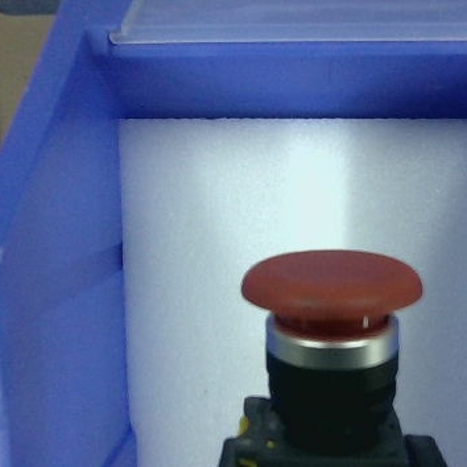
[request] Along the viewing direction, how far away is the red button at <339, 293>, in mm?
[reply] 129 mm.
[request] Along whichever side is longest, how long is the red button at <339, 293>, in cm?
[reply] 4.0 cm.
